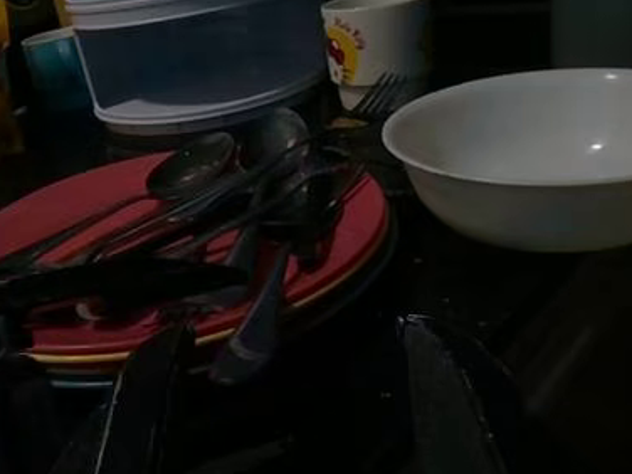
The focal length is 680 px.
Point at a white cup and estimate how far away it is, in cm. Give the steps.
Position in the image: (379, 34)
Edges: (328, 52), (430, 40)
Apparent size = sqrt((430 - 328)**2 + (52 - 40)**2) = 103 px
Real size ~ 7.6 cm
Distance = focal length * real size / apparent size = 680 * 7.6 / 103 = 50.2 cm
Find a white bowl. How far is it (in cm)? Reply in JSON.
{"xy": [562, 160], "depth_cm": 35.9}
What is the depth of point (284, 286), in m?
0.260
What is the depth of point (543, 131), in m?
0.366
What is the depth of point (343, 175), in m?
0.341
